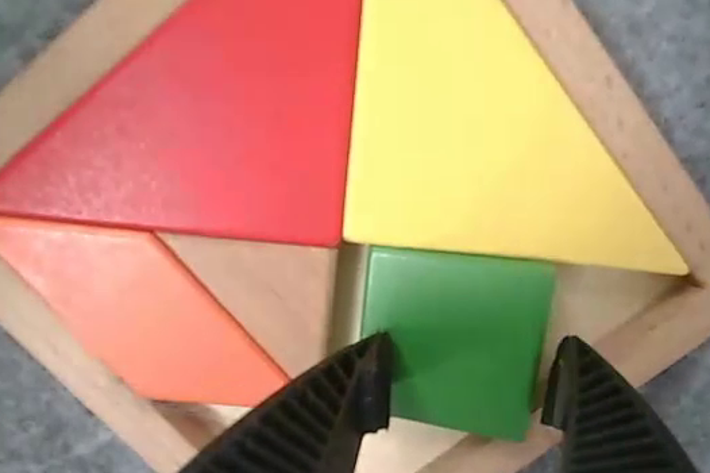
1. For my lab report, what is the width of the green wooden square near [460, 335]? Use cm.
3.5 cm.
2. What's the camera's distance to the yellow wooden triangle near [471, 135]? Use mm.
114 mm.
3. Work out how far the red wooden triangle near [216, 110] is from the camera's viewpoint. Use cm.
11.2 cm.
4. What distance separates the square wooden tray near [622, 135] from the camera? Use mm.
116 mm.
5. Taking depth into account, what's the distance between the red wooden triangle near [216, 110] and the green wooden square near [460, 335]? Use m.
0.063 m.
